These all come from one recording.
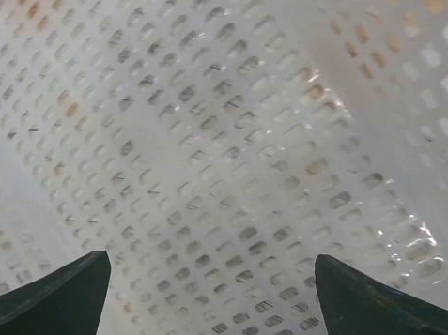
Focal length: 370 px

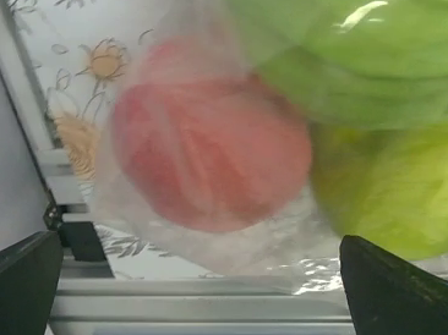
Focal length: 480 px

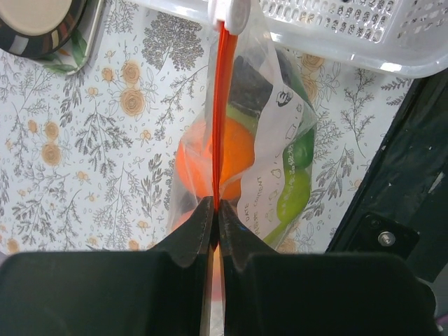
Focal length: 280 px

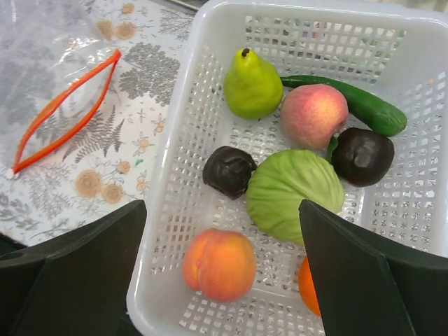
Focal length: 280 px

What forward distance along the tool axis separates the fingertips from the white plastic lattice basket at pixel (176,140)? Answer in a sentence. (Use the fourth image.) The fingertips would come level with the white plastic lattice basket at pixel (176,140) after a forward move of 12.0 cm.
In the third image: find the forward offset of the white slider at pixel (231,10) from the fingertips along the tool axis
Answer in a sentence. Only counting the approach direction, the white slider at pixel (231,10) is forward of the fingertip plane by 1.7 cm.
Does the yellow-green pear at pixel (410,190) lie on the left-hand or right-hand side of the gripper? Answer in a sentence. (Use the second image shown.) To line up with the yellow-green pear at pixel (410,190), the gripper must shift right.
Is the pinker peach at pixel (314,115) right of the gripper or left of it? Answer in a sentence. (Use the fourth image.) Measured against the claw, the pinker peach at pixel (314,115) lies right.
